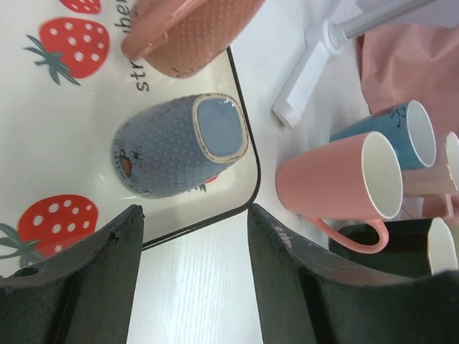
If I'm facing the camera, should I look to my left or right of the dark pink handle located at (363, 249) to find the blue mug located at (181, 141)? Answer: right
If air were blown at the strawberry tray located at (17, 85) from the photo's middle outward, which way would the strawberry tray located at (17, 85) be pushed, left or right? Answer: left
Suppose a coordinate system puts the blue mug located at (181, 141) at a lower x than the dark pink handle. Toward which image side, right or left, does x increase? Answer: right
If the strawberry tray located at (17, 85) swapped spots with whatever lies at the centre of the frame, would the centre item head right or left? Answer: left
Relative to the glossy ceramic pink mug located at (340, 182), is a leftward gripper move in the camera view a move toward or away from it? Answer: away from
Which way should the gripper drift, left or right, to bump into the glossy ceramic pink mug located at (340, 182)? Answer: right
